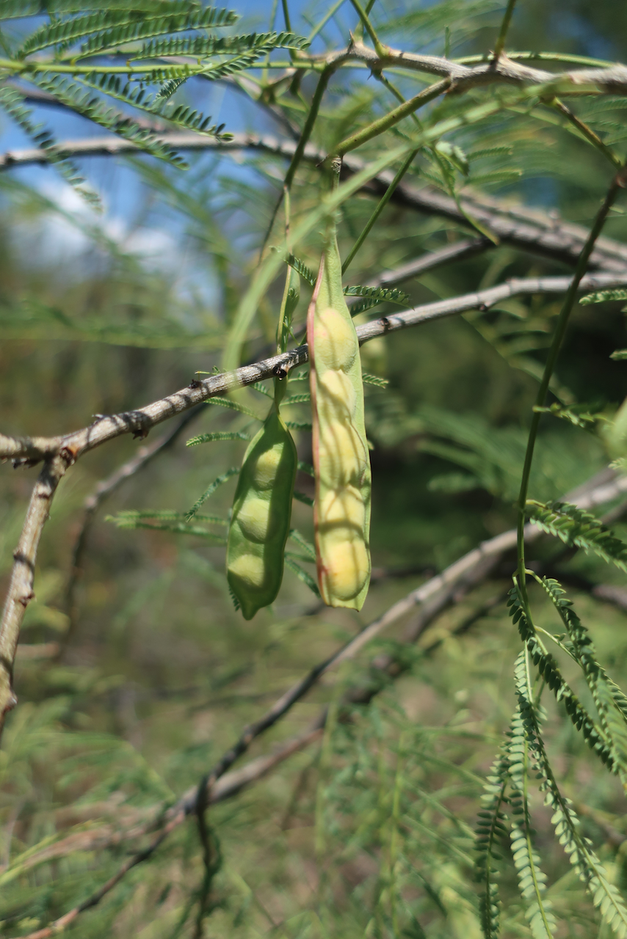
1. Ignoring perspective, which is bigger, the pale yellow seed pod at pixel <338, 441> or the seed bulge in pod at pixel <334, 341>? Reply in plain English.
Looks like the pale yellow seed pod.
2. What does the seed bulge in pod at pixel <334, 341> measure across? No need to be exact. Reply in plain English.
Just about 1 cm.
